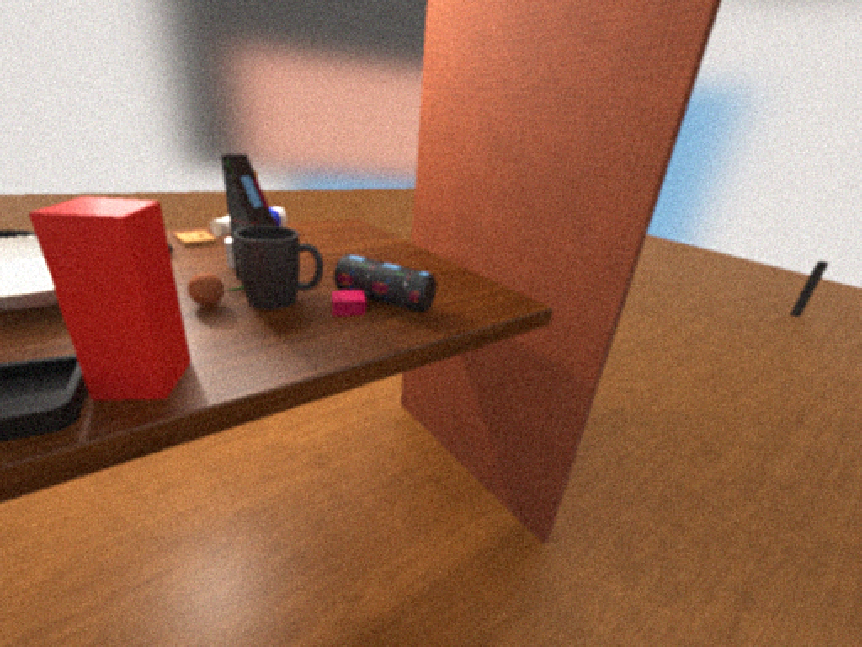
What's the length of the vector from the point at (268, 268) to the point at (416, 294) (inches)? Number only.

7.0

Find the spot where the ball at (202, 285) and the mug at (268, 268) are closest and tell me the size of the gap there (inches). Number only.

0.9

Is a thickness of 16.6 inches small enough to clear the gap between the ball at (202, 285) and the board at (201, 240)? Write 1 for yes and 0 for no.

0

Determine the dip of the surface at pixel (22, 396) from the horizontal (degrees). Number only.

0

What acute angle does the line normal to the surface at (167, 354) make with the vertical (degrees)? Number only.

90

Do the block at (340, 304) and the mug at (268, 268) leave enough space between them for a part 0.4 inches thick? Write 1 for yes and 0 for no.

1

